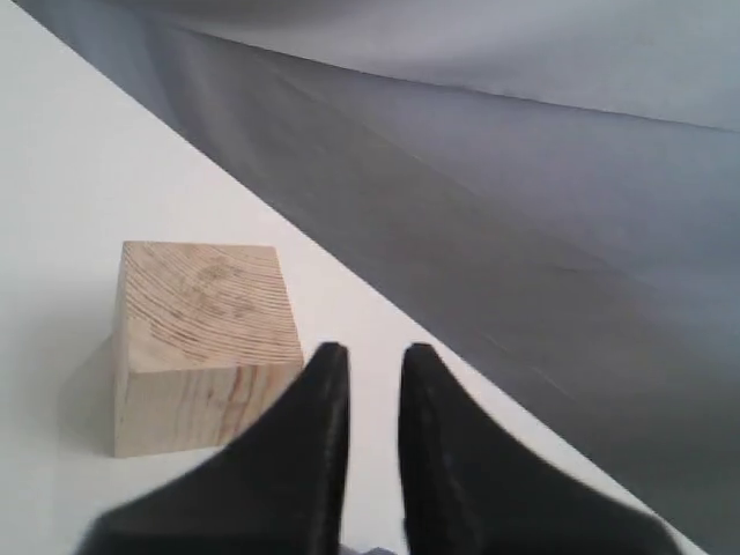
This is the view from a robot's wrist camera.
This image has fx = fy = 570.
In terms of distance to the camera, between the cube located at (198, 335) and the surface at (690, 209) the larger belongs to the surface at (690, 209).
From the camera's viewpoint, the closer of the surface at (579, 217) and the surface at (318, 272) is the surface at (318, 272).
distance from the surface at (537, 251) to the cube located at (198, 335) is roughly 27.7 inches
